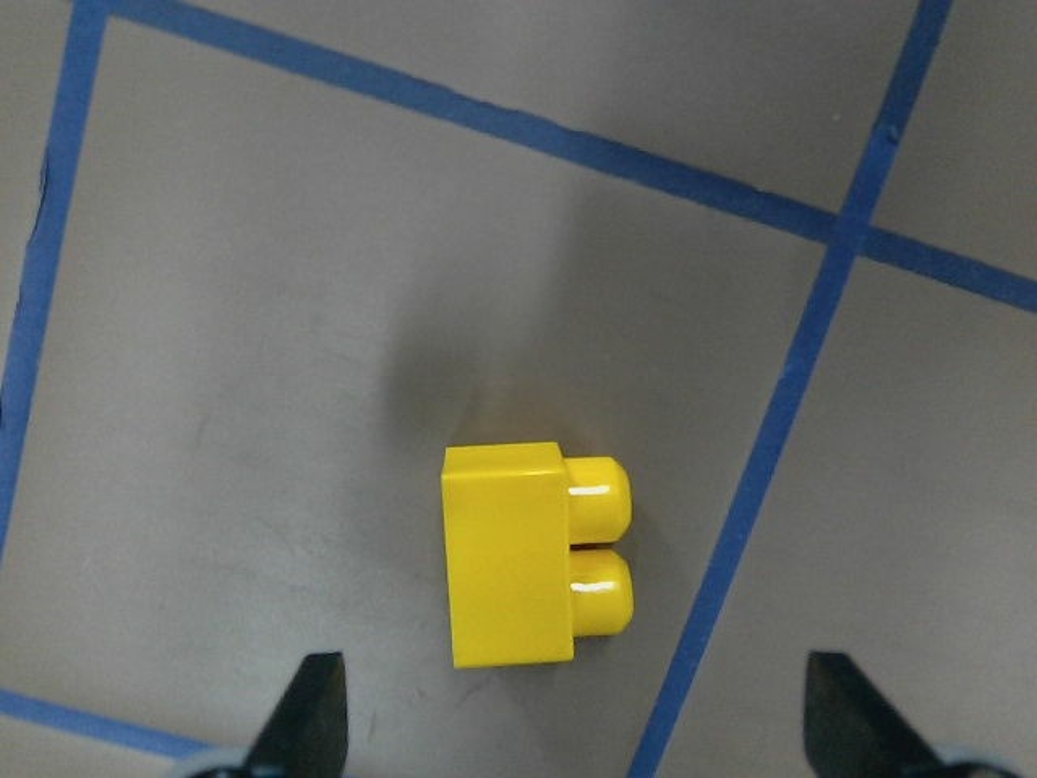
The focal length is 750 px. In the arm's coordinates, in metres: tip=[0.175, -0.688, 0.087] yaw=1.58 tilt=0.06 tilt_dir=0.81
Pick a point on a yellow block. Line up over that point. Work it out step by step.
Yellow block: at (520, 503)
Spot straight below the gripper: (556, 552)
Offset right in the picture ≈ -0.010 m
Offset up in the picture ≈ 0.016 m
Picture right, in the arm's axes = (cos(yaw), sin(yaw)) = (cos(1.58), sin(1.58)) = (-0.009, 1.000)
Picture up, in the arm's axes = (-sin(yaw), cos(yaw)) = (-1.000, -0.009)
Move = offset right · picture right + offset up · picture up = -0.010 · (-0.009, 1.000) + 0.016 · (-1.000, -0.009) = (-0.016, -0.010) m
Target = tip + move = (0.175, -0.688) + (-0.016, -0.010) = (0.159, -0.698) m
Length of the move = √((-0.016)² + (-0.010)²) = 0.019 m
Already lined up (within 0.02 m)? 0.019 < 0.02, so yes
